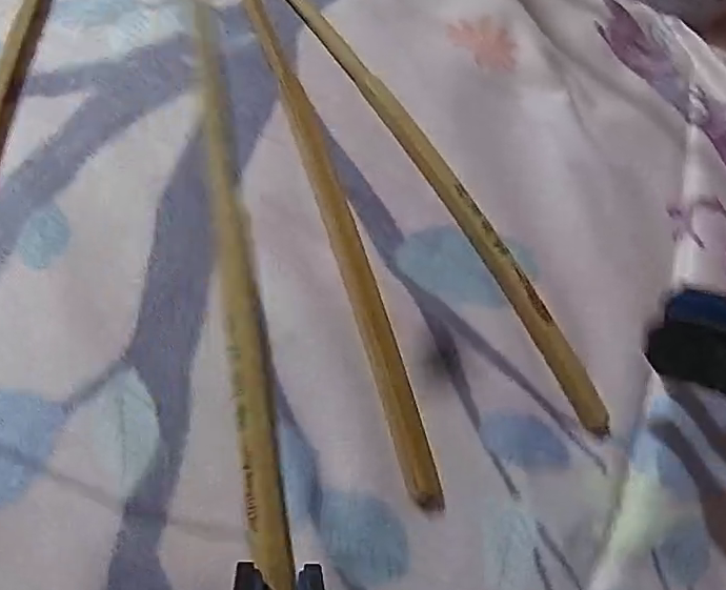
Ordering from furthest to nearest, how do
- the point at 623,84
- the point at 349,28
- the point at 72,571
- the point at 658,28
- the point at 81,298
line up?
the point at 658,28
the point at 623,84
the point at 349,28
the point at 81,298
the point at 72,571

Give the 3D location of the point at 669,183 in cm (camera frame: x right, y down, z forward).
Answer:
(12.8, -5.1, 24.7)

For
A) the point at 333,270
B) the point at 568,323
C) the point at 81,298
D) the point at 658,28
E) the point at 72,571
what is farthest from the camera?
the point at 658,28

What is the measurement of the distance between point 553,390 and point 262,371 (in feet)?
0.261

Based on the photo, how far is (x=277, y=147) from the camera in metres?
0.176

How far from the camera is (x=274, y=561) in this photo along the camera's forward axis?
0.397 feet

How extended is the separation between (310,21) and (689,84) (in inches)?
8.62

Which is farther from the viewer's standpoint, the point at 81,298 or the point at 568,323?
the point at 568,323

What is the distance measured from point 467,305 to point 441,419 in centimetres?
3.5

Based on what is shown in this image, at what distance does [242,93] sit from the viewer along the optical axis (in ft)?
0.601

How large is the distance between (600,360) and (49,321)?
148 millimetres

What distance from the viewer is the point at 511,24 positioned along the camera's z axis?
0.843 ft

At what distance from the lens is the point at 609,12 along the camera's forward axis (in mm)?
315

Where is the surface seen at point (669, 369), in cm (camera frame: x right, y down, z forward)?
(8.2, 1.6, 15.8)

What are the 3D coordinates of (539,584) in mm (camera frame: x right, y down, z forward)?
(44, 67, 140)

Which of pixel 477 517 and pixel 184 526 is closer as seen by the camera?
pixel 184 526

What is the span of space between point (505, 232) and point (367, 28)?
91mm

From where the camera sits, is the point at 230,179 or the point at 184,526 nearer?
the point at 184,526

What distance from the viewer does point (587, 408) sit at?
17.1cm

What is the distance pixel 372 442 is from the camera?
0.143 metres

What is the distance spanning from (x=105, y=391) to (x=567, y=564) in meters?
0.117

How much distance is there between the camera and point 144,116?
167 millimetres

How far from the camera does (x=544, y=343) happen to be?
6.92 inches
